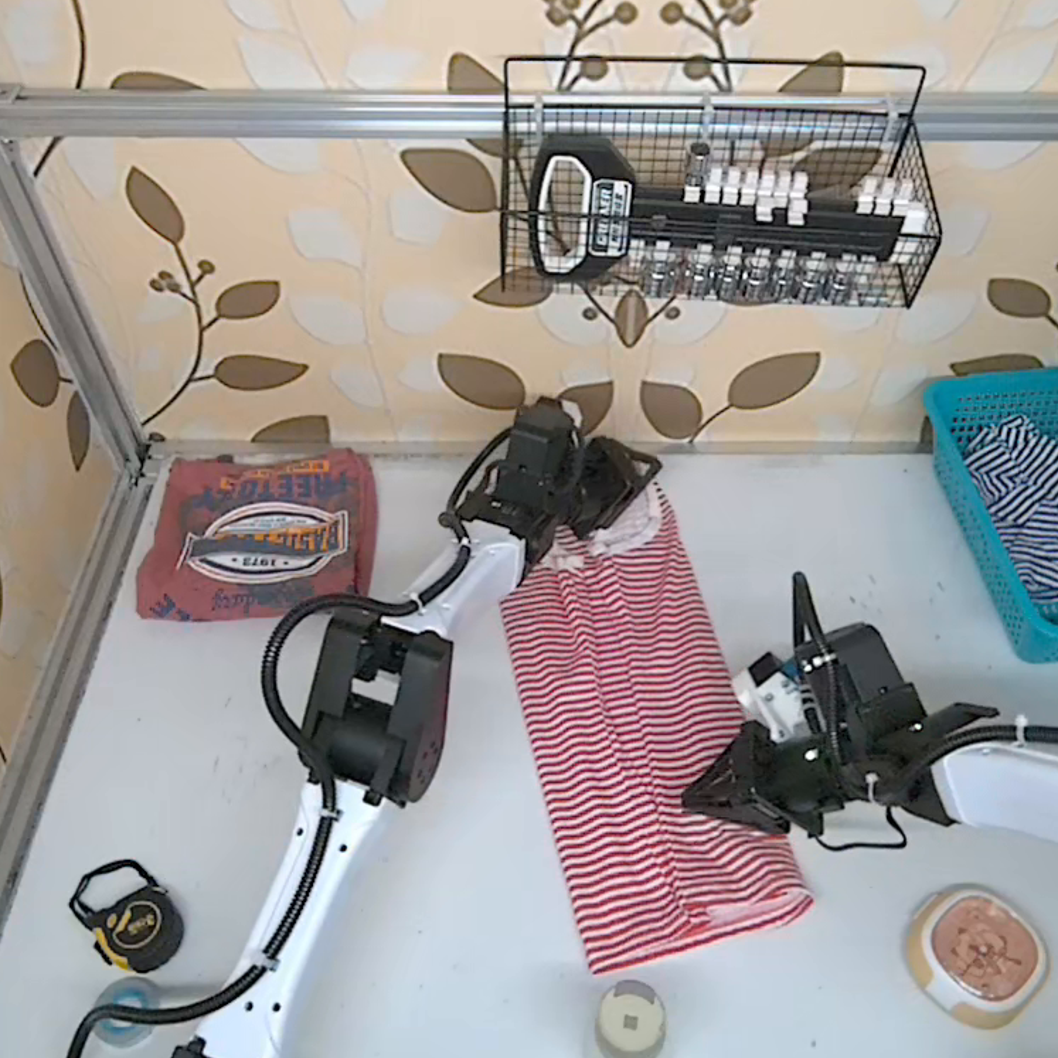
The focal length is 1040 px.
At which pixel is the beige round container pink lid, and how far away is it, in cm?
(979, 955), 83.5 cm
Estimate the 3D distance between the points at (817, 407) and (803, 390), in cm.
2.9
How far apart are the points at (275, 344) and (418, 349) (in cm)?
15.6
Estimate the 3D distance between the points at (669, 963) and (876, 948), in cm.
17.4
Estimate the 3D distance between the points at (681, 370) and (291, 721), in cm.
66.7
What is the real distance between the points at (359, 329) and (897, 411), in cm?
62.3
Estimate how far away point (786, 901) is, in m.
0.889
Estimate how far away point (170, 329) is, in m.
1.135
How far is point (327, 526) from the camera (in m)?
1.120
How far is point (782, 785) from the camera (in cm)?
81.2
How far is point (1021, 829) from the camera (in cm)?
62.0
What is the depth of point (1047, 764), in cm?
59.4
